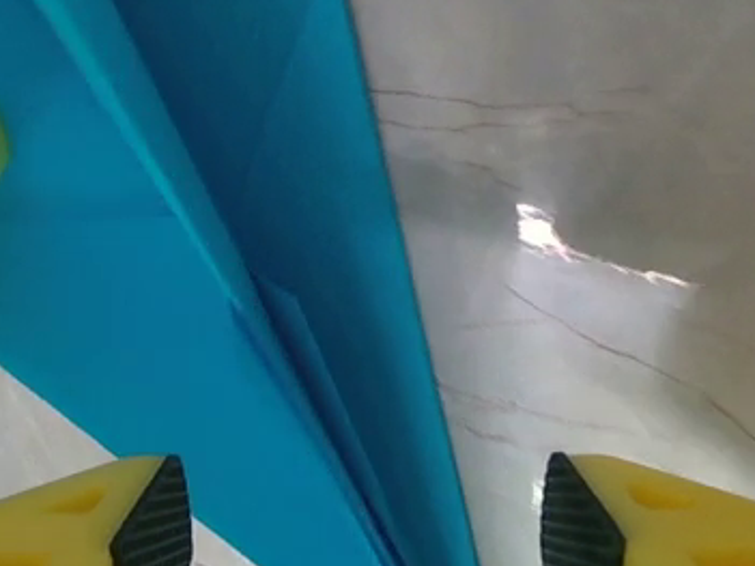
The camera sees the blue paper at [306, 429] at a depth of 142 mm.
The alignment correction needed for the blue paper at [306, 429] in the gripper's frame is 9 mm to the left and 28 mm down.
